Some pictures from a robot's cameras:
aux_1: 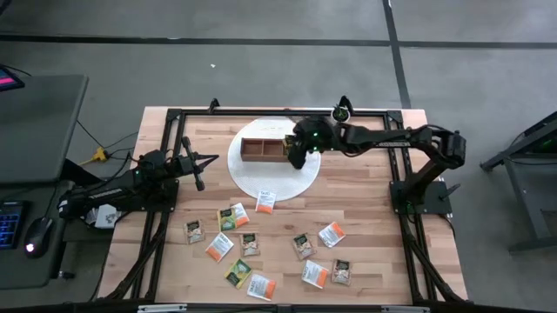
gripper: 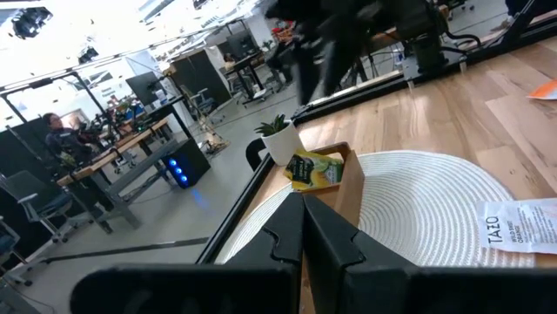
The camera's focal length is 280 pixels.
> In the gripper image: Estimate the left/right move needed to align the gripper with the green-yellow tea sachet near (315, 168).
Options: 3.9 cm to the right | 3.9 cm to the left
3.9 cm to the right
